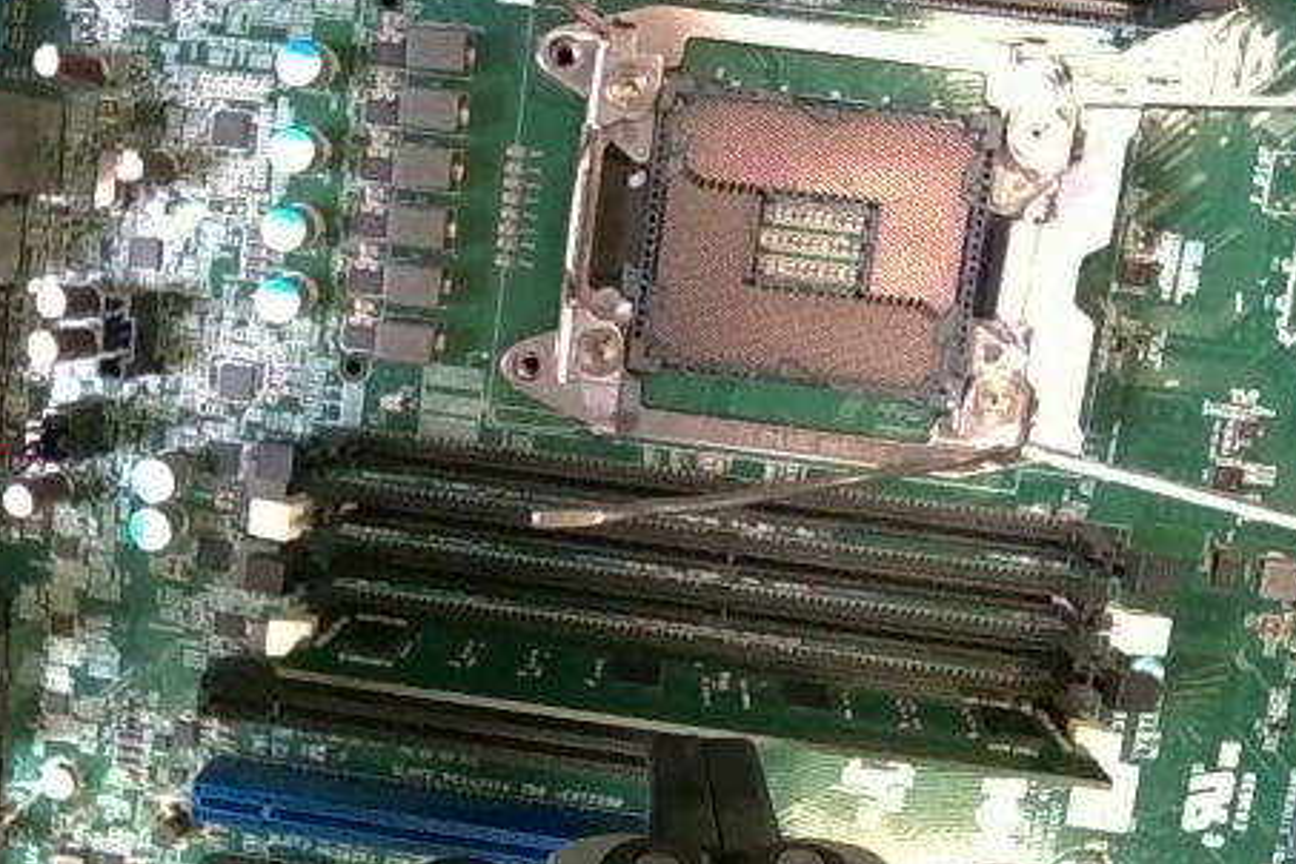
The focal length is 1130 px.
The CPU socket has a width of 58 mm.
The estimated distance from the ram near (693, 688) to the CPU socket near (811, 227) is 83 mm.
